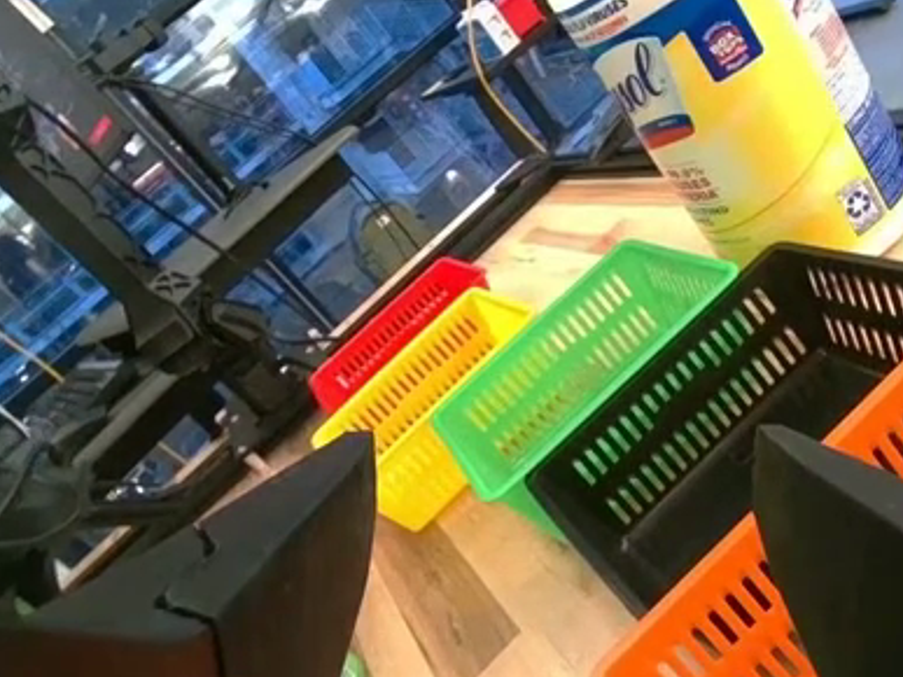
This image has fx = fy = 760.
[request] To get the tool pointing straight at the yellow tray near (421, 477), which way do I go and by how much?
[reply] 2.4 inches to the left and 7.0 inches down
[request] remaining fingertip advance to the yellow tray?
[reply] About 11.1 inches
